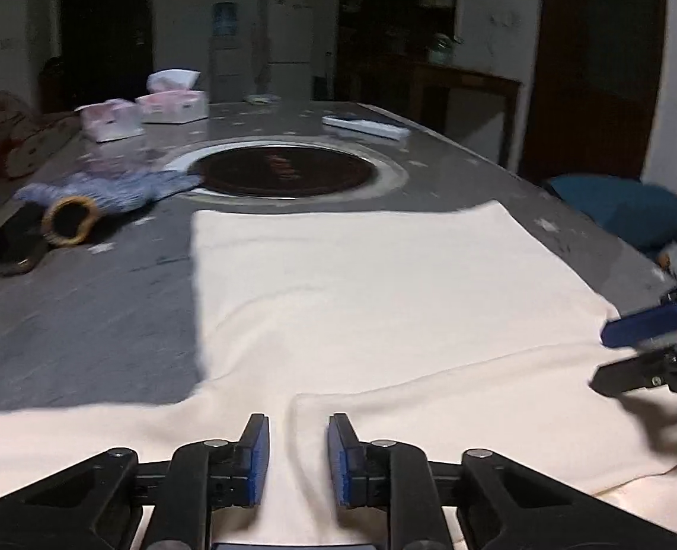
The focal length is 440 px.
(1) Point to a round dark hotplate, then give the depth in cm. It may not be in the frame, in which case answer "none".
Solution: (x=284, y=178), 49.9 centimeters
